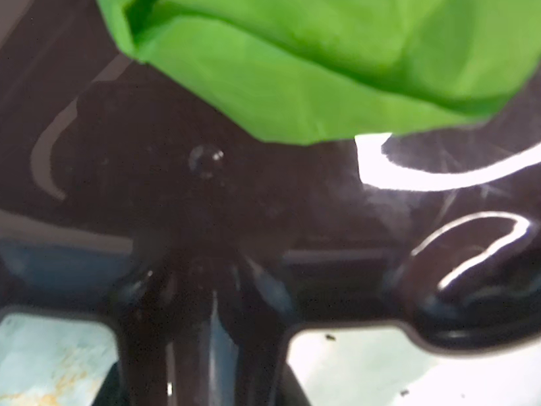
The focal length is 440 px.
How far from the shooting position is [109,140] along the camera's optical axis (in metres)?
0.07

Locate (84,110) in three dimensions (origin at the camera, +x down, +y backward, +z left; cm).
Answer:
(-1.4, -6.8, 3.1)

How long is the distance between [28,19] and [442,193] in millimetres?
74

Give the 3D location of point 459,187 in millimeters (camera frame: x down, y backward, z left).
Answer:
(-3, -84, -32)

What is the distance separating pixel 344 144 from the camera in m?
0.07

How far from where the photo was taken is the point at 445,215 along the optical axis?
0.09 m

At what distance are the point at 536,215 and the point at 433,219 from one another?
21 millimetres

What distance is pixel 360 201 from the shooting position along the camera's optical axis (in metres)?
0.08

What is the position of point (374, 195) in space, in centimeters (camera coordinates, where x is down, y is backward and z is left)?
(-0.2, -8.1, -1.7)

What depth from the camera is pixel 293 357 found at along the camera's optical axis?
0.11 meters

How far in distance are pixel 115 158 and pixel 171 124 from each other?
12 mm

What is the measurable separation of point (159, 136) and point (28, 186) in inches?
1.08

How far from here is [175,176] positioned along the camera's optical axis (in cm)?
7.5

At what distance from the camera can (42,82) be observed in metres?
0.07

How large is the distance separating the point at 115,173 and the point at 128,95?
0.046 feet

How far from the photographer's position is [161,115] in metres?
0.07

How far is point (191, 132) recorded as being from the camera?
0.07 metres
